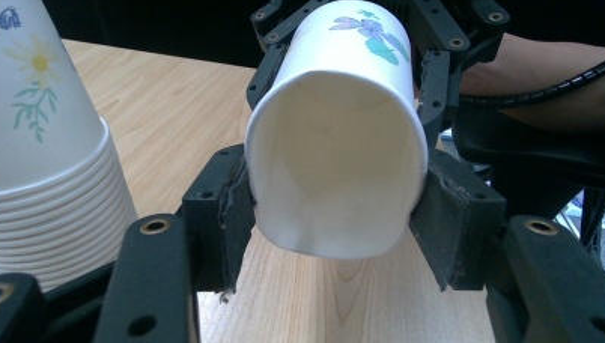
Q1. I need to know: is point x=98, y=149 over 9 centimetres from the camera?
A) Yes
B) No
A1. A)

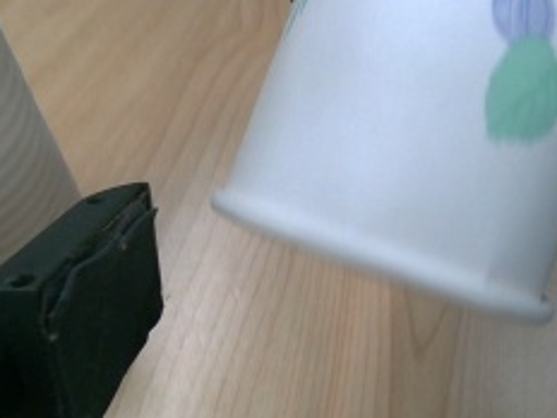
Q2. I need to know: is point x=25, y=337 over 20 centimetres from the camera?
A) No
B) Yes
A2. A)

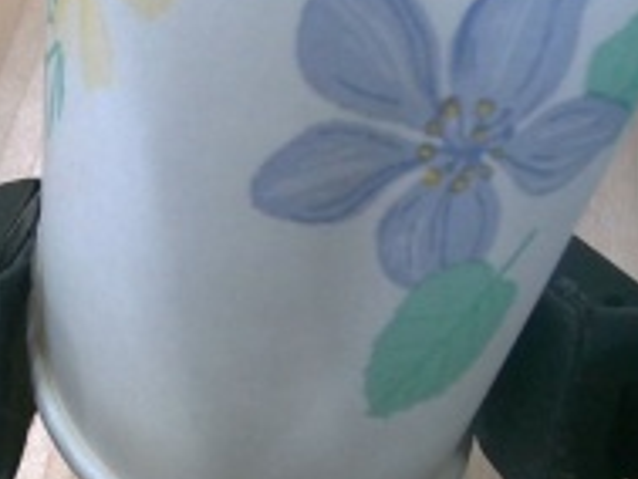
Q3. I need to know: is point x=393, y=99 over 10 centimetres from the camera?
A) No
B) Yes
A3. A)

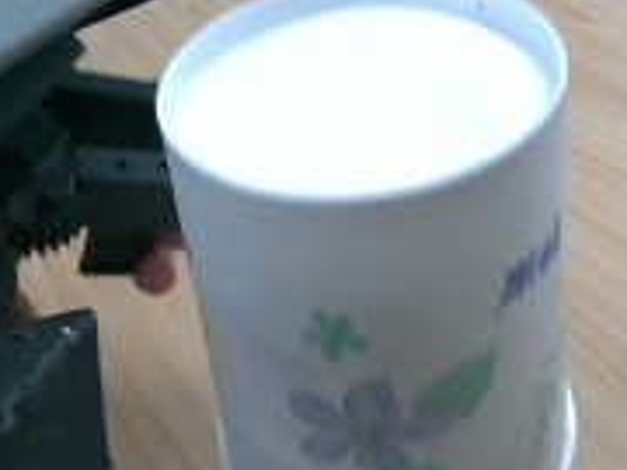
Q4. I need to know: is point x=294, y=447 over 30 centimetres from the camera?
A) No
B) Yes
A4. A)

